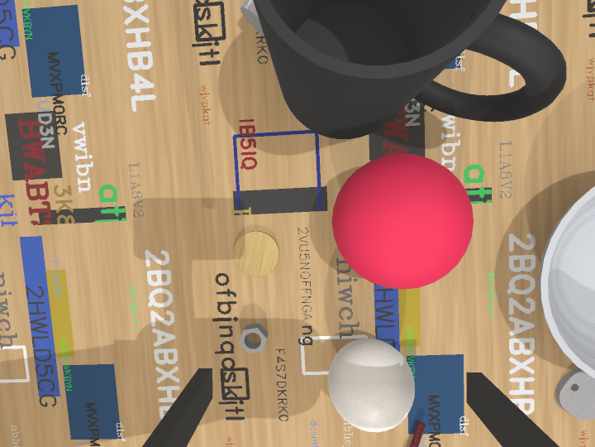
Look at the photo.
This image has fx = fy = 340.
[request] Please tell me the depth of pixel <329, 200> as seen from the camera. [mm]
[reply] 175 mm
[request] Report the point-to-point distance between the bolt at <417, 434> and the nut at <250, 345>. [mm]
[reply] 99 mm
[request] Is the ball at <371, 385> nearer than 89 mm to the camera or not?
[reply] No
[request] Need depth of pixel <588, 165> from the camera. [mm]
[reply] 168 mm
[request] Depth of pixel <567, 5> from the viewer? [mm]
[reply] 162 mm
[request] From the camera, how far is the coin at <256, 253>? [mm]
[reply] 178 mm
